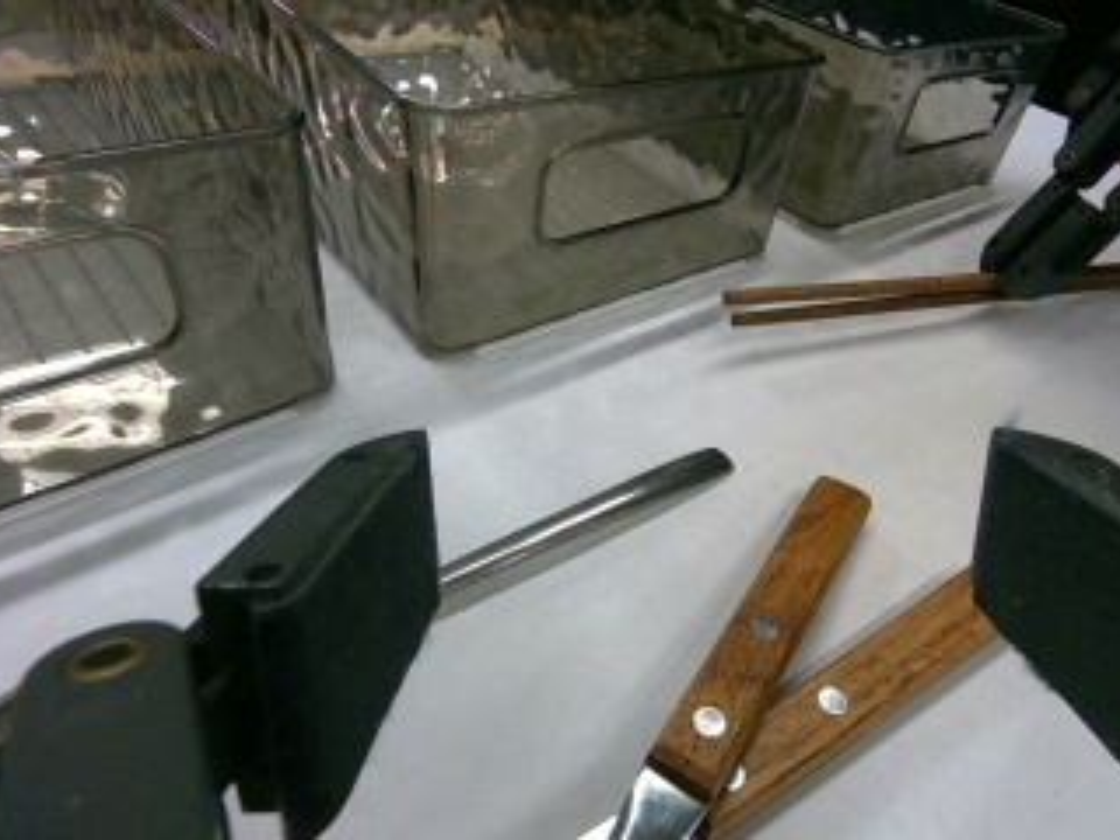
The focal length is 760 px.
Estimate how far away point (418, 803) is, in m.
0.136
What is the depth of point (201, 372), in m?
0.178
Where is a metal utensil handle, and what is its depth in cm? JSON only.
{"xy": [701, 743], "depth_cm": 13.1}
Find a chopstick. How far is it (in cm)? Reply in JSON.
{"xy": [852, 299], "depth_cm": 27.7}
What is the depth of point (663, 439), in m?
0.218
